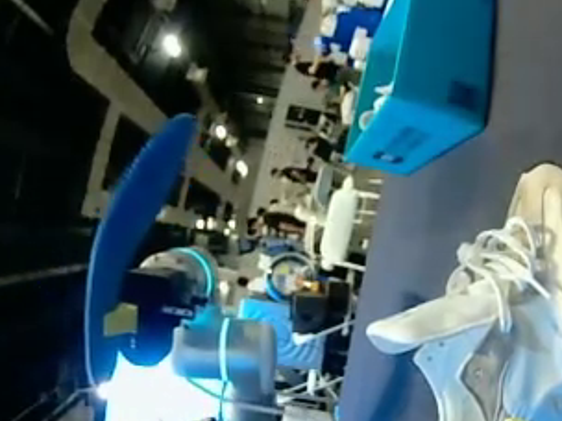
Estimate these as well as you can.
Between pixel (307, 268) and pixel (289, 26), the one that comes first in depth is pixel (307, 268).
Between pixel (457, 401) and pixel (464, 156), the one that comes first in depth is pixel (457, 401).
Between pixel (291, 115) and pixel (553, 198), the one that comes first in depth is pixel (553, 198).
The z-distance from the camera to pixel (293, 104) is 7.27 meters.
